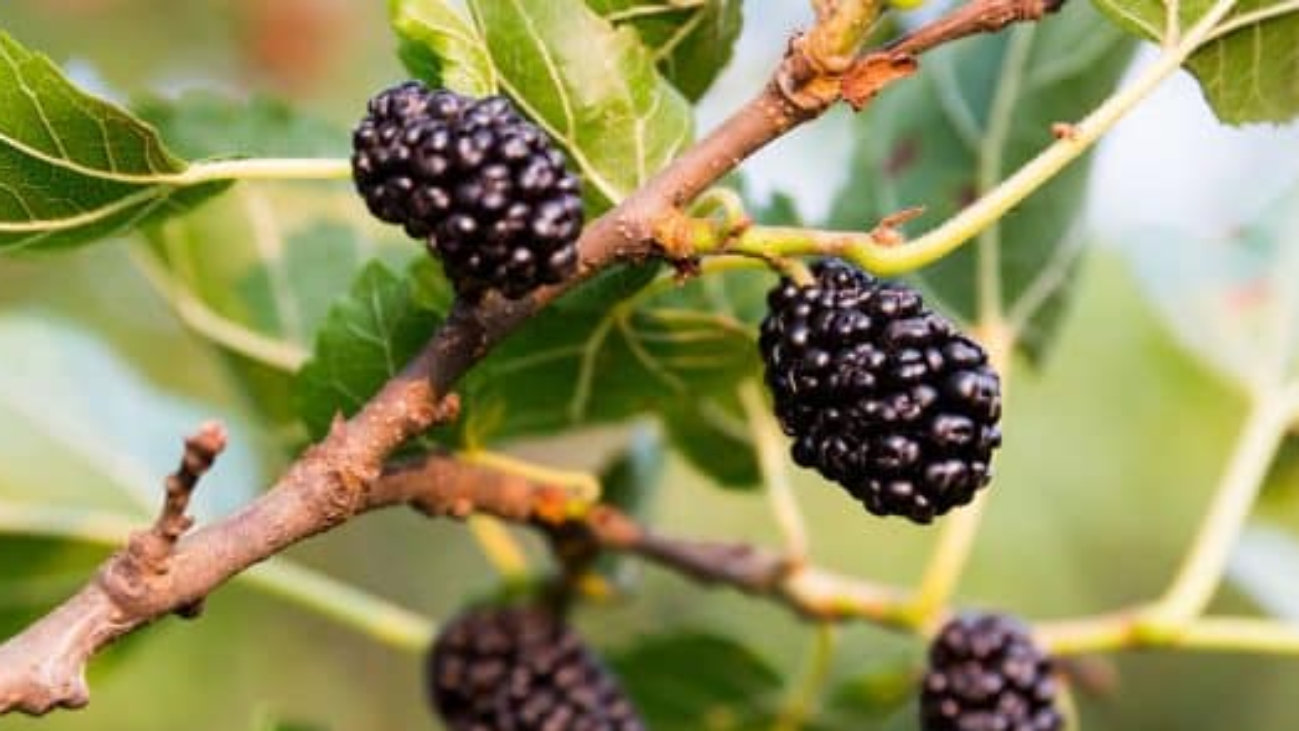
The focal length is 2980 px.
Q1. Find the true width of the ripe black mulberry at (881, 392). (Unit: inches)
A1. Roughly 0.7 inches.

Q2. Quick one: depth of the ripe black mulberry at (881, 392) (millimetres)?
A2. I'd say 248 millimetres.

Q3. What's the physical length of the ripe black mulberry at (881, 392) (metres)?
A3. Around 0.024 metres long.

